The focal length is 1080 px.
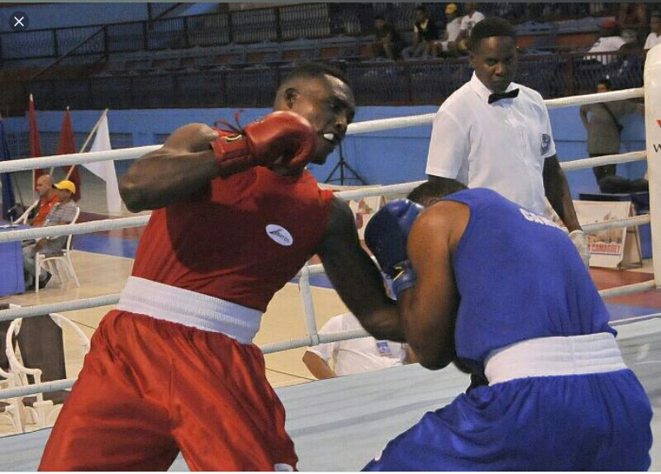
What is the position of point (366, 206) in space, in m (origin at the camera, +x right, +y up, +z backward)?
(0.34, 0.29, -10.10)

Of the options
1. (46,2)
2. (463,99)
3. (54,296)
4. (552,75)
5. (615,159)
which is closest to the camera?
(463,99)

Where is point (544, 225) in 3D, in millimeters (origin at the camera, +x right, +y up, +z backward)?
(424, 24, -2129)

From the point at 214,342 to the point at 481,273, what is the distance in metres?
0.56

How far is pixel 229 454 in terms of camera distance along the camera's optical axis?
2.03 metres

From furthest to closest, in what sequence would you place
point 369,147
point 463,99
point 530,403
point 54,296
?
point 369,147, point 54,296, point 463,99, point 530,403

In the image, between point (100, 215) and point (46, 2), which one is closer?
point (100, 215)

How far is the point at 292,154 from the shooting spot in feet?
6.66

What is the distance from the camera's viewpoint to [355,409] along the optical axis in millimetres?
3529

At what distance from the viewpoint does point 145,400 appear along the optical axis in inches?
82.7

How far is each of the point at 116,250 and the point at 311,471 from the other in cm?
969

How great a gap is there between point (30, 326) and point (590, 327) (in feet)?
13.7

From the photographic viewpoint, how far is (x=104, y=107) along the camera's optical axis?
20.6m

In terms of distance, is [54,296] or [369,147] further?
[369,147]

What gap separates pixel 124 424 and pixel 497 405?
2.36ft

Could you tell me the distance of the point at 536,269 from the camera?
6.65 feet

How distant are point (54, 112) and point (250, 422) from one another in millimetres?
20941

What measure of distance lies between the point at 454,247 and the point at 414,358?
219cm

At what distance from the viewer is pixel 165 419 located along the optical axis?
6.87ft

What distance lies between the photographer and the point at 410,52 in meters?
15.1

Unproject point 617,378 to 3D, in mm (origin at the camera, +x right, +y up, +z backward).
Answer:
(556, -275, -2088)

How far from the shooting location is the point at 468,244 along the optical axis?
6.70 ft
